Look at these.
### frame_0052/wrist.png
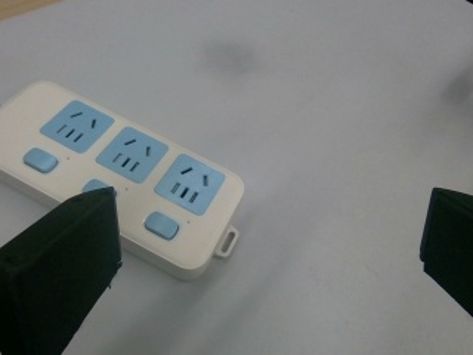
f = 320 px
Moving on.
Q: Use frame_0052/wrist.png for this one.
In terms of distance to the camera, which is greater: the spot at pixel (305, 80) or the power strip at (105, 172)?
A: The spot at pixel (305, 80)
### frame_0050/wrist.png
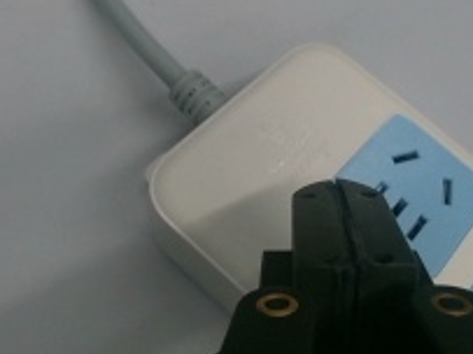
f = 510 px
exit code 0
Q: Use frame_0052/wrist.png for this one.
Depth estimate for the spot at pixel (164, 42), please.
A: 12.2in
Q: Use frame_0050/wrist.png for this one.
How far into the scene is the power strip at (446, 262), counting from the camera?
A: 4.6in
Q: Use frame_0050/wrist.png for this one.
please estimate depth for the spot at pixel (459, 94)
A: 6.9in
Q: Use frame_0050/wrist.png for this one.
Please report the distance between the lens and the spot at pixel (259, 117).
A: 5.0in
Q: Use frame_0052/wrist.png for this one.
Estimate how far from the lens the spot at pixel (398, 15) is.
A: 16.1in
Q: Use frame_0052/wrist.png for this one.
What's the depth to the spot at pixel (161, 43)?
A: 12.1in
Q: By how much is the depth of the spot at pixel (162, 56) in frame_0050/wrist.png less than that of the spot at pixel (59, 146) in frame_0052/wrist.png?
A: 1.8in
